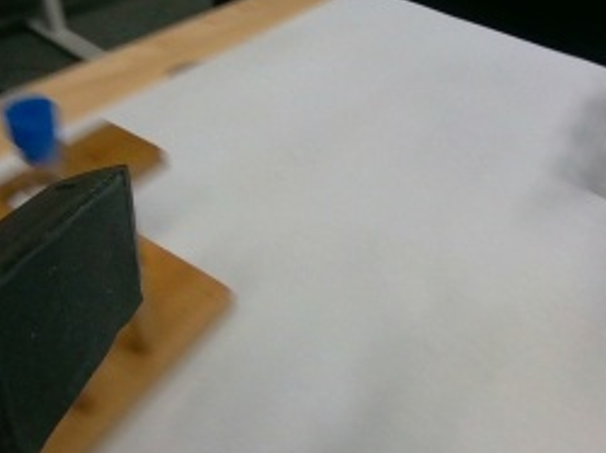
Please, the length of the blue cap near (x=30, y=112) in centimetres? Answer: approximately 2 centimetres
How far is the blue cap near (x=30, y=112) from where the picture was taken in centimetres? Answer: approximately 17 centimetres
